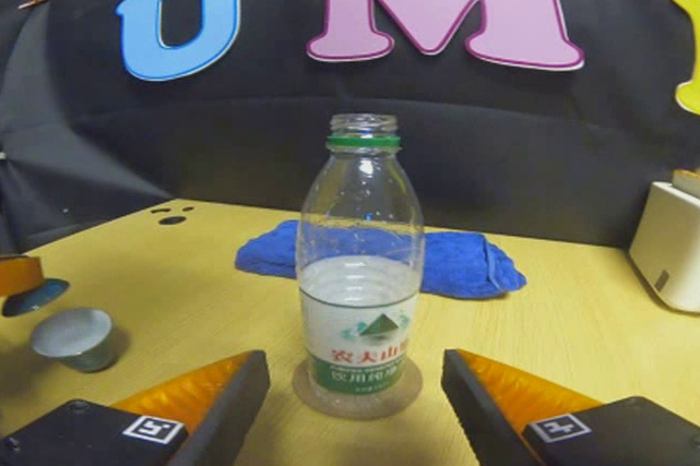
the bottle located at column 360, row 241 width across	67 mm
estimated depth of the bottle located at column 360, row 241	173 mm
